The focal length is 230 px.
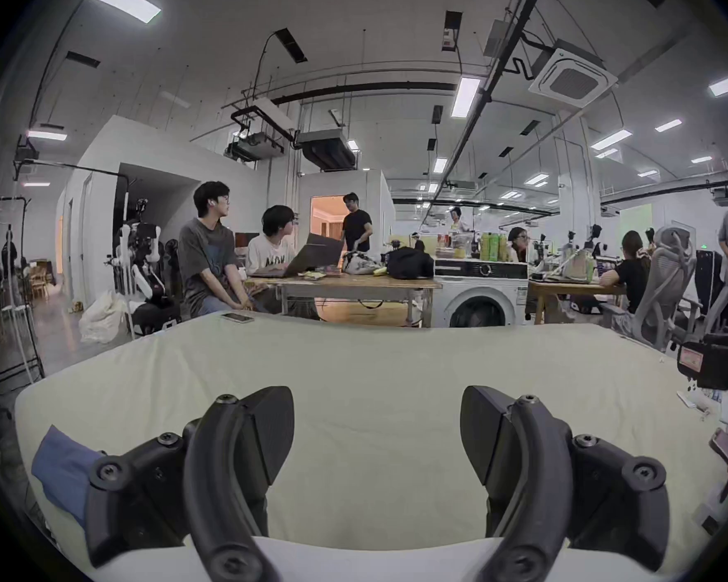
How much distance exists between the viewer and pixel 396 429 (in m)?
0.364

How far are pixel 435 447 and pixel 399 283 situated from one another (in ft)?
2.741

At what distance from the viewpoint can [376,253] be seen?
20.490 ft

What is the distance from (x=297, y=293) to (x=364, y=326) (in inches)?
22.92

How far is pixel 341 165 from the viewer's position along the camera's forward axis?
18.437 feet

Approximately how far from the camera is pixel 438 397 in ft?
1.498

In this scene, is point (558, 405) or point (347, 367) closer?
point (558, 405)

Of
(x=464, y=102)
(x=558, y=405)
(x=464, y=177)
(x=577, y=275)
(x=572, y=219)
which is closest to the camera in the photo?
(x=558, y=405)

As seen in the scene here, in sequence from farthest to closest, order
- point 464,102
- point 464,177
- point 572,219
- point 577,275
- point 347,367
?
point 464,177 > point 572,219 > point 464,102 > point 577,275 > point 347,367

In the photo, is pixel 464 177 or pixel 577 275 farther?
pixel 464 177

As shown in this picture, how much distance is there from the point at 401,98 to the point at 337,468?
693.8 centimetres

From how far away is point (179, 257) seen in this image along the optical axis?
3.838ft

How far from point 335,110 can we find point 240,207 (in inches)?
146.30

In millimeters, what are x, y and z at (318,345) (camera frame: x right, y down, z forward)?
(-148, 175, 738)

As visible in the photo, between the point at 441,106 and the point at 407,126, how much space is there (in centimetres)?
135.7

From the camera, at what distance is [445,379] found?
1.731ft

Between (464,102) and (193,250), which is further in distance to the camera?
(464,102)

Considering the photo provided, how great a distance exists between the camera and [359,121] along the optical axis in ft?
19.071

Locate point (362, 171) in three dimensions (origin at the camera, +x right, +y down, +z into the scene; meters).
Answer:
(-0.067, -3.231, 5.808)

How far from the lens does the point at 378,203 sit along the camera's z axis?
5969mm

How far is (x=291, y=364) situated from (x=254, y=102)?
171.40 inches

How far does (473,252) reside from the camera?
1348 mm

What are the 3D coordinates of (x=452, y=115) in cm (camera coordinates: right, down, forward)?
(156.2, -316.5, 324.3)
